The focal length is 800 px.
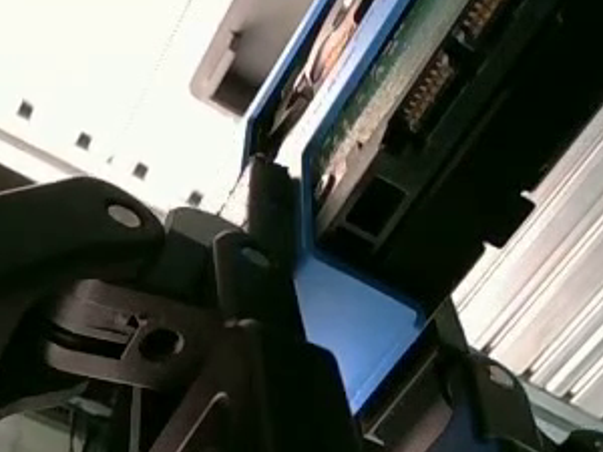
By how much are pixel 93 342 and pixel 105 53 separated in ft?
1.35

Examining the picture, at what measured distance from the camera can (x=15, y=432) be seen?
1495mm

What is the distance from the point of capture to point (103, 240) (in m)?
0.10

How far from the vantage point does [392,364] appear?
134 mm

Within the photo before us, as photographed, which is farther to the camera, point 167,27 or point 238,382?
point 167,27

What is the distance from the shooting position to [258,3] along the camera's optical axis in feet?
1.53

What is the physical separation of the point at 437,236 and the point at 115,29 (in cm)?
39.8

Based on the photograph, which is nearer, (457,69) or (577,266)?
(457,69)

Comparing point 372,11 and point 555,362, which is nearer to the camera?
point 372,11

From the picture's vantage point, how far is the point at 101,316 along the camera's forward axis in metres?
0.10

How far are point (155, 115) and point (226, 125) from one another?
4.4cm

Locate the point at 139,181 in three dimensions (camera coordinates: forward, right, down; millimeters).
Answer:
(525, -106, -29)

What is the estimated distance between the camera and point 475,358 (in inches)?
5.11

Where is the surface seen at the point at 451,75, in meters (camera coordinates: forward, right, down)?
(0.119, 0.022, -0.022)

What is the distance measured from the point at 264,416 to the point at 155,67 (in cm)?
43.5

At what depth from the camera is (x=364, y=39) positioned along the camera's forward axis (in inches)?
6.03

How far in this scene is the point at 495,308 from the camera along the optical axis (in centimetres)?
56.6
